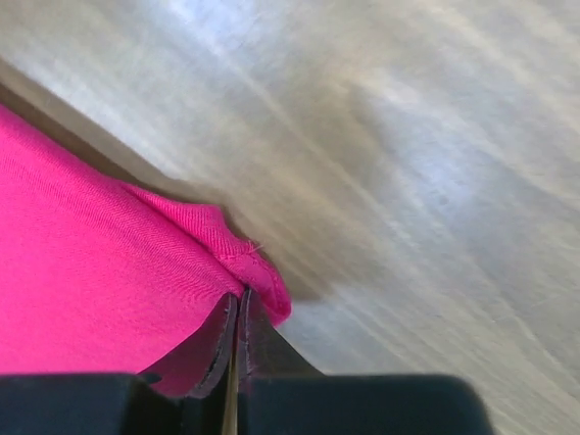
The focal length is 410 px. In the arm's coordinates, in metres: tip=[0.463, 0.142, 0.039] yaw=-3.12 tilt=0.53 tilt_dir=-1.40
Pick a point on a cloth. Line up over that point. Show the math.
Cloth: pixel (49, 266)
Going straight down, the gripper lands at: (243, 291)
Error right in the image ≈ -0.078 m
Error up in the image ≈ 0.009 m
Image right, in the arm's axes = (cos(yaw), sin(yaw)) = (cos(-3.12), sin(-3.12)) = (-1.000, -0.022)
Image up, in the arm's axes = (-sin(yaw), cos(yaw)) = (0.022, -1.000)
Move = error right * image right + error up * image up = -0.078 * (-1.000, -0.022) + 0.009 * (0.022, -1.000) = (0.078, -0.007) m
Goal = tip + move = (0.463, 0.142) + (0.078, -0.007) = (0.541, 0.135) m
Length of the move = sqrt(0.078^2 + (-0.007)^2) = 0.078 m
Lined up before moving (within 0.02 m)? 0.078 >= 0.02, so no
